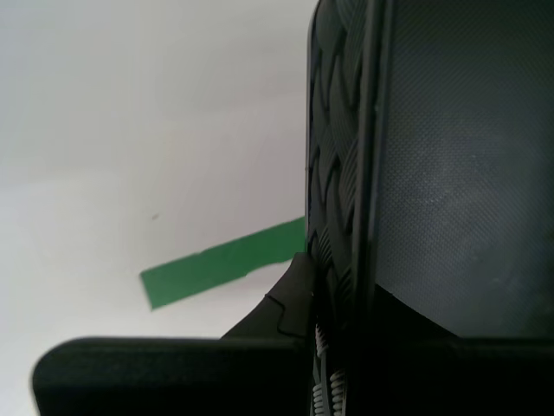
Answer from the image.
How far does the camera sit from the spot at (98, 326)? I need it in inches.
7.7 in
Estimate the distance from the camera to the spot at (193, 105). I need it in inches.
7.9 in
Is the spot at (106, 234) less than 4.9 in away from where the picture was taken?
No
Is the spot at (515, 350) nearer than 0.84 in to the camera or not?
No
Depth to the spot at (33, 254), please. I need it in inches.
7.3 in
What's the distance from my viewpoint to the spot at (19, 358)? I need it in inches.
7.3 in
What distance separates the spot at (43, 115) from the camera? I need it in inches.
7.3 in
